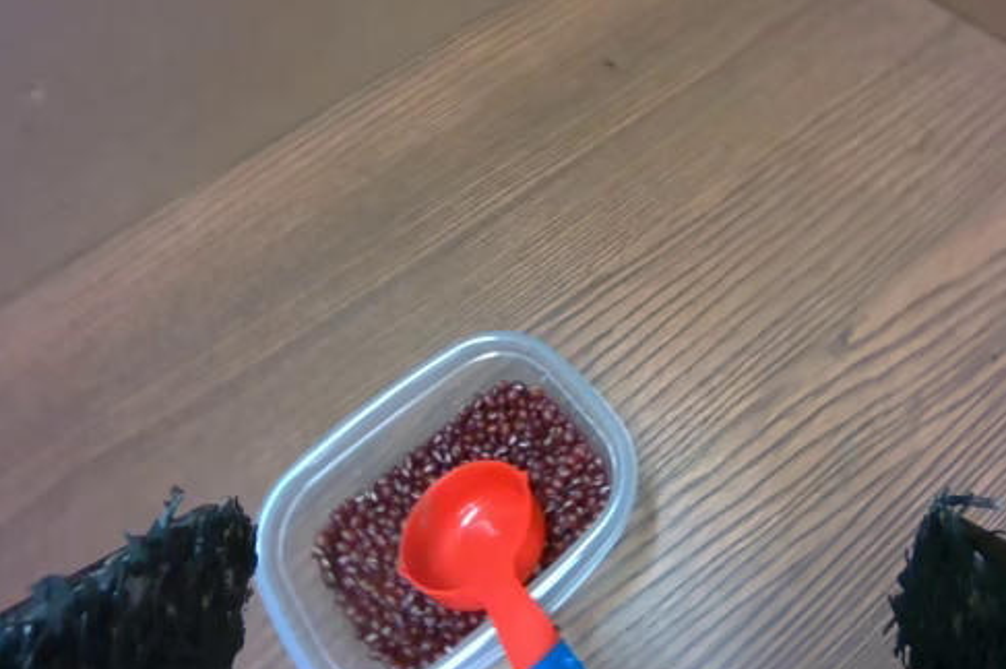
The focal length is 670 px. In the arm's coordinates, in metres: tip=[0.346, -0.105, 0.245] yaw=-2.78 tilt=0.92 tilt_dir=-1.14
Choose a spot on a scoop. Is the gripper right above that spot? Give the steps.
Scoop: at (472, 539)
Spot straight below the gripper: (636, 627)
Gap right in the image ≈ -0.074 m
Gap up in the image ≈ 0.036 m
Image right, in the arm's axes = (cos(yaw), sin(yaw)) = (cos(-2.78), sin(-2.78)) = (-0.935, -0.354)
Image up, in the arm's axes = (-sin(yaw), cos(yaw)) = (0.354, -0.935)
Move = gap right · image right + gap up · image up = -0.074 · (-0.935, -0.354) + 0.036 · (0.354, -0.935) = (0.082, -0.007) m
New position = tip + move = (0.346, -0.105) + (0.082, -0.007) = (0.428, -0.112) m
Distance to move = √(0.082² + (-0.007)²) = 0.082 m
Lined up (within 0.02 m)? 0.082 ≥ 0.02, so no
